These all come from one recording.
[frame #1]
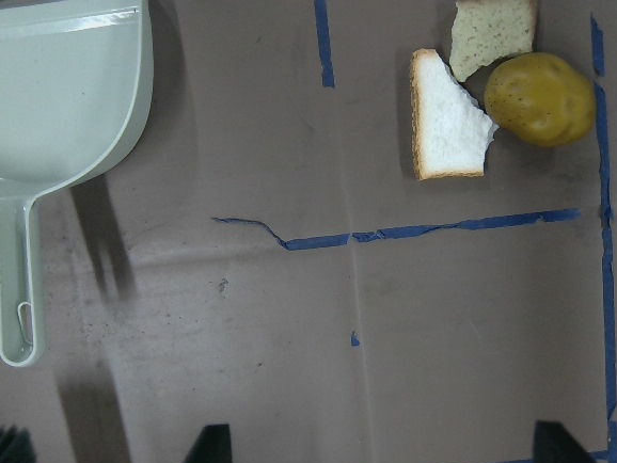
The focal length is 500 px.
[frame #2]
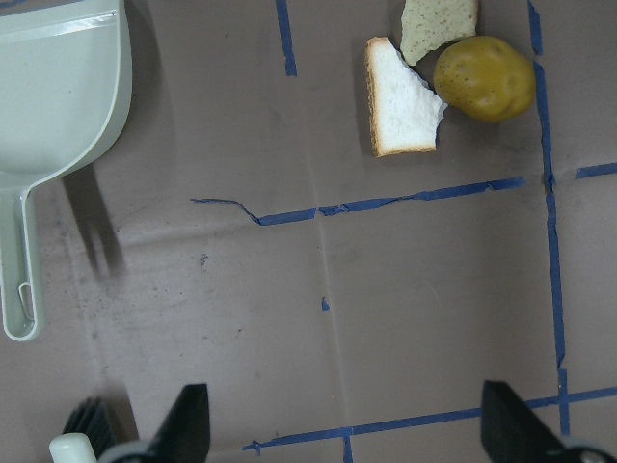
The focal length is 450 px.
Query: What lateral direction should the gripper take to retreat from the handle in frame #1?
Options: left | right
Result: right
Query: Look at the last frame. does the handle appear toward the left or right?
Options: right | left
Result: left
